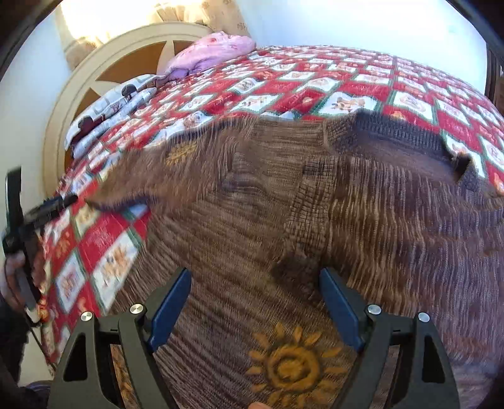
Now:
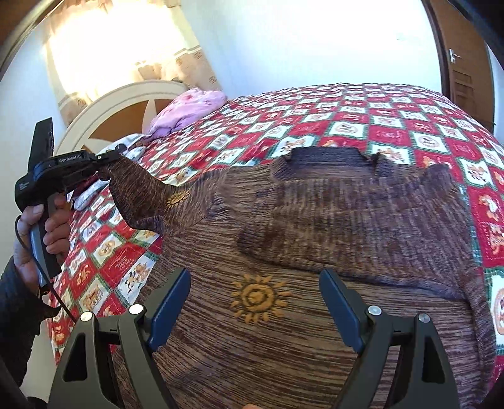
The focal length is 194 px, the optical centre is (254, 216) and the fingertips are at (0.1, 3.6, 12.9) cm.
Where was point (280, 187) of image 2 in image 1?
[342, 166]
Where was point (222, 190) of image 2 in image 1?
[246, 149]
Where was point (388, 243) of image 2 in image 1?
[471, 304]
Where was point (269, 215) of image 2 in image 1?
[324, 214]
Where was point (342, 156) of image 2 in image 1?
[418, 139]
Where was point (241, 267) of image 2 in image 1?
[270, 304]
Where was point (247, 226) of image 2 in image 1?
[285, 228]
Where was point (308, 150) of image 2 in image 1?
[376, 117]
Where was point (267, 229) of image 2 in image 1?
[322, 242]
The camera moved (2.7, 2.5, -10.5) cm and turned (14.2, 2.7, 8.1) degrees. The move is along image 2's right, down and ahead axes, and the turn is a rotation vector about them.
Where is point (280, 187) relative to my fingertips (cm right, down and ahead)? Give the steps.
Match in image 1: (342, 166)
Lens distortion: too large to triangulate
Estimated depth ~ 25.6 cm
Right of the camera = (x - centre x) * depth / focal length = (280 - 254) * 25.6 / 194 = 3.4 cm
Down from the camera = (y - centre y) * depth / focal length = (187 - 216) * 25.6 / 194 = -3.8 cm
From the fingertips = (right, down, depth) - fingertips = (3.4, -3.8, 25.6) - (0.1, 3.6, 12.9) = (3.3, -7.4, 12.7) cm
Would the fingertips close on that exact spot? no
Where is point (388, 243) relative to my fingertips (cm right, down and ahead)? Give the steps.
Match in image 1: (471, 304)
Lens distortion: too large to triangulate
Estimated depth ~ 15.4 cm
Right of the camera ~ 12.9 cm
Down from the camera ~ 2.6 cm
From the fingertips = (right, down, depth) - fingertips = (12.9, 2.6, 15.4) - (0.1, 3.6, 12.9) = (12.8, -1.0, 2.5) cm
Would the fingertips close on that exact spot? no
